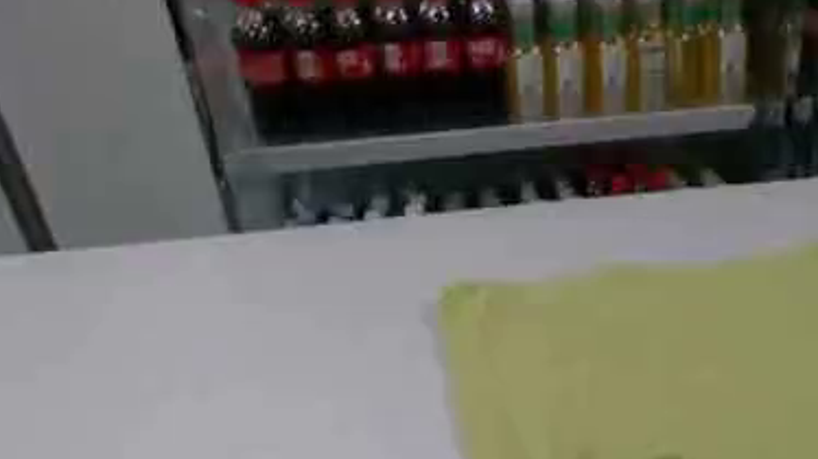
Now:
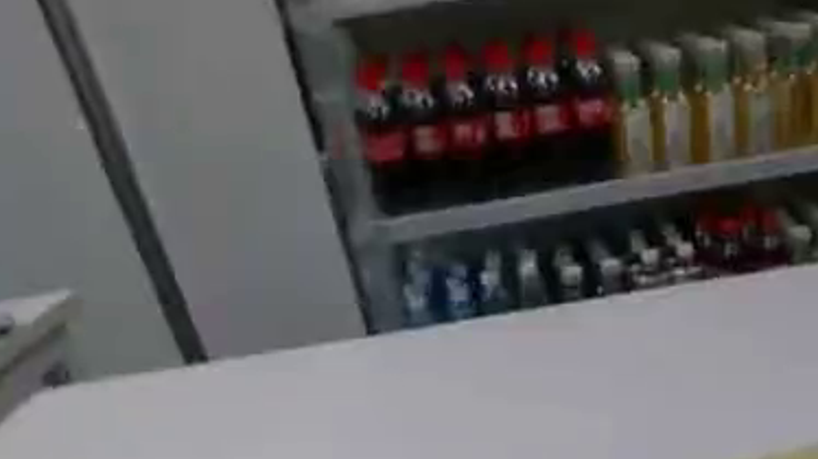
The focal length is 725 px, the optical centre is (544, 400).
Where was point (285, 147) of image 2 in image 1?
[164, 68]
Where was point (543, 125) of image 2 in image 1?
[432, 61]
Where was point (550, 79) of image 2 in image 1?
[441, 14]
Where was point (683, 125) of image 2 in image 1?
[576, 74]
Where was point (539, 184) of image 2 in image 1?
[427, 123]
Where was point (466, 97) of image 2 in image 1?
[353, 24]
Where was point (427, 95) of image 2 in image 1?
[311, 18]
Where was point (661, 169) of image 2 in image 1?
[552, 118]
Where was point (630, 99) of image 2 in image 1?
[524, 42]
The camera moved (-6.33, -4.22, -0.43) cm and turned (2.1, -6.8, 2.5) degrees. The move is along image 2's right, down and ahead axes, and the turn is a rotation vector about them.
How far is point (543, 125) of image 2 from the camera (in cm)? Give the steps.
Same point in image 1: (432, 61)
Lens distortion: small
Corrected for the turn = (432, 61) rotated by (-2.1, 6.8, -2.5) degrees = (506, 100)
Shift in x = 506 − 543 = -37 px
Pixels from centre = 506 − 544 = -38 px
Depth = (focal length × move right − pixels from centre × move ahead) / shift = (725 × (-6.33) − (-38) × (-0.43)) / (-37) = (-4589.25 − 16.34) / (-37) = -4605.59 / (-37) = 124.5 cm
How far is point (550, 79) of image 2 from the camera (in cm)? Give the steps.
Same point in image 1: (441, 14)
Lens distortion: small
Corrected for the turn = (441, 14) rotated by (-2.1, 6.8, -2.5) degrees = (513, 54)
Shift in x = 513 − 550 = -37 px
Pixels from centre = 513 − 544 = -31 px
Depth = (focal length × move right − pixels from centre × move ahead) / shift = (725 × (-6.33) − (-31) × (-0.43)) / (-37) = (-4589.25 − 13.33) / (-37) = -4602.58 / (-37) = 124.4 cm
